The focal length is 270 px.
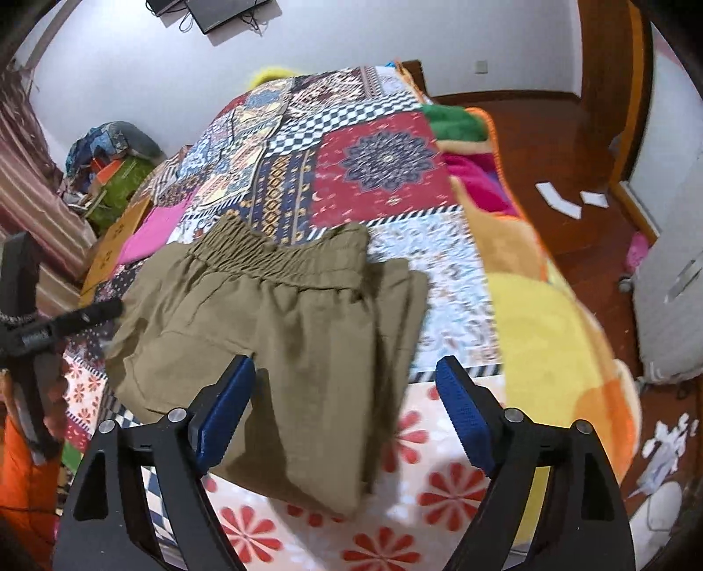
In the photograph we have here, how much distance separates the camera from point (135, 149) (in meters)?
1.173

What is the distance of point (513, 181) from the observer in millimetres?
894

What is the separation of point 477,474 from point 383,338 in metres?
0.100

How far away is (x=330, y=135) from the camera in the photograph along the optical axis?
370 millimetres

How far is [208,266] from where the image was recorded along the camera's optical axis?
204 millimetres

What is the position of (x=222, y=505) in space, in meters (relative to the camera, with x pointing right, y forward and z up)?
(-0.075, 0.115, -0.132)

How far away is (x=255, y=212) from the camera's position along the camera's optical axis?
1.077 ft

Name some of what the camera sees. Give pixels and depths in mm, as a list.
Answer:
- yellow-and-orange blanket [548, 343]: 145 mm
- wooden floor [548, 145]: 926 mm

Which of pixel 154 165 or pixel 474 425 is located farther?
pixel 154 165

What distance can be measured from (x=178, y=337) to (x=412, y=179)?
27.5cm

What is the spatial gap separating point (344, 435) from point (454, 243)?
175mm

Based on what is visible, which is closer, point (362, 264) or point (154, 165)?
point (362, 264)

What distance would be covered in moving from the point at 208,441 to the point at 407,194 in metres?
0.278

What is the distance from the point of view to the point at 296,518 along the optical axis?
0.111 m

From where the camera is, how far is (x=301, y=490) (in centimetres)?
9.8

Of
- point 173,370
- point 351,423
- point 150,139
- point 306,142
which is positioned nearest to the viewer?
point 351,423

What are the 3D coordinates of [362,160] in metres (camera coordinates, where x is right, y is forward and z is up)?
(0.023, 0.317, 0.165)

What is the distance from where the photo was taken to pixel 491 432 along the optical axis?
0.200 ft
